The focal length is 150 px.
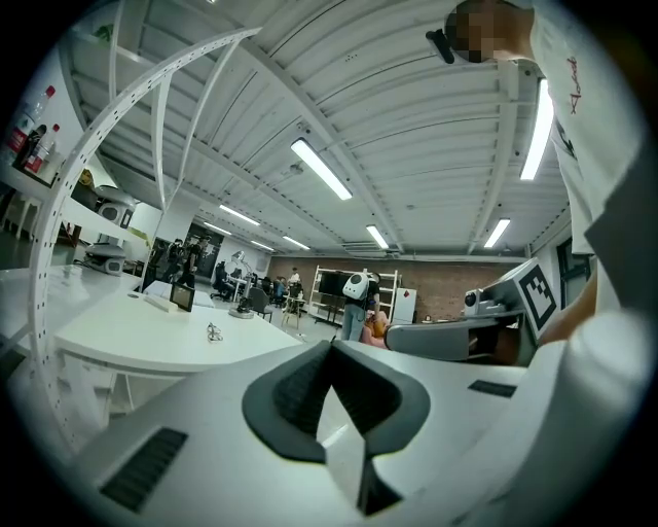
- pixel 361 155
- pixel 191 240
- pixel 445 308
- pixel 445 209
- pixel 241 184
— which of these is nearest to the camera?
pixel 361 155

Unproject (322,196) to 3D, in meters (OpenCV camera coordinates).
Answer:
(-0.074, -1.331, 3.069)

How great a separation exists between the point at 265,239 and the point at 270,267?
105.7 centimetres

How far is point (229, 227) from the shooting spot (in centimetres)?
490.4

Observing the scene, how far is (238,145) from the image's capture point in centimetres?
197.3

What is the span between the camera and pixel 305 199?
3.296 meters

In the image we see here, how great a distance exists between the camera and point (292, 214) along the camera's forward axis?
372.5 centimetres

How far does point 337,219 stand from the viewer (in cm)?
393.9

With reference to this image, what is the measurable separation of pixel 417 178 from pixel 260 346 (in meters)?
2.718

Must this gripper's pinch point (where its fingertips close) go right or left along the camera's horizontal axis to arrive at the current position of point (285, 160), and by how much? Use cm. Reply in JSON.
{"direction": "left", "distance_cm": 67.0}

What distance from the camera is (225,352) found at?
0.376 m

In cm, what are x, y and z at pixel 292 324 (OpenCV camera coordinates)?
(-82.4, 159.5, 361.8)

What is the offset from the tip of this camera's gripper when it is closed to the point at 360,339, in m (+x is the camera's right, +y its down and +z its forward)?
(0.528, 1.175, 2.116)

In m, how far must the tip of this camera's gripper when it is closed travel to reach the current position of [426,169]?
2.574

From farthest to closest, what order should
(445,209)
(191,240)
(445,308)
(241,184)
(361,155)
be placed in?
(191,240), (445,308), (241,184), (445,209), (361,155)

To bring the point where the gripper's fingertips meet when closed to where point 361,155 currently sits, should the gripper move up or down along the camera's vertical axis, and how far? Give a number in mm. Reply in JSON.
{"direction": "up", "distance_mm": 1510}

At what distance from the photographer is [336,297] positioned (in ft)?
15.668

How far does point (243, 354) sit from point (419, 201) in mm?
3168

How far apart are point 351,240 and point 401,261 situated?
1.778 meters

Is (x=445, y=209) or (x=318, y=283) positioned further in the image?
(x=318, y=283)

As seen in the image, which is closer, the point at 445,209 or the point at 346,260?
the point at 445,209

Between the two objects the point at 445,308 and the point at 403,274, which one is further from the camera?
the point at 403,274

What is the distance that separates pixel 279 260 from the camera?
5.954 m

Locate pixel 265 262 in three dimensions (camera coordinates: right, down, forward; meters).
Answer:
(-2.263, 0.102, 5.611)

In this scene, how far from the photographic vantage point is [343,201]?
121.32 inches

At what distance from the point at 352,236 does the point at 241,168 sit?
3.446 metres

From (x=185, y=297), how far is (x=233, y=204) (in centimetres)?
441.5
